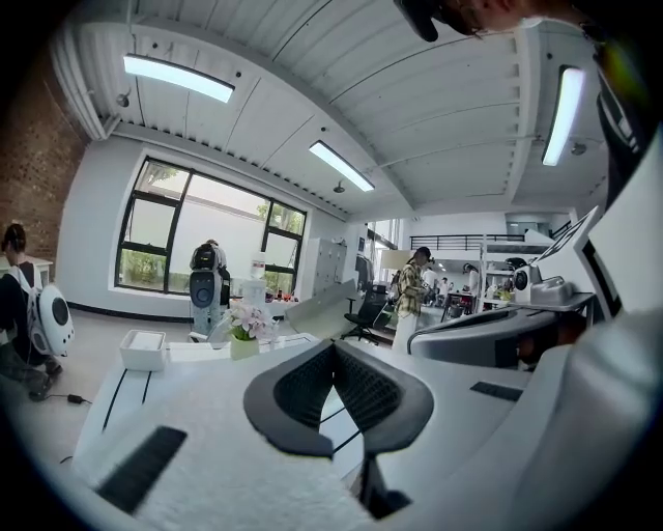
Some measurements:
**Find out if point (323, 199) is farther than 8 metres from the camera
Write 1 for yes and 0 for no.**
0

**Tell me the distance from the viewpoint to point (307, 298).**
3.29 metres

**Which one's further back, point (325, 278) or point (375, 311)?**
point (325, 278)

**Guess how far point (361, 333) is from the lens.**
2.55 metres

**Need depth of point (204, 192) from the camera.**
2.29 metres

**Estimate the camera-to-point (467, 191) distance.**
2.18 metres

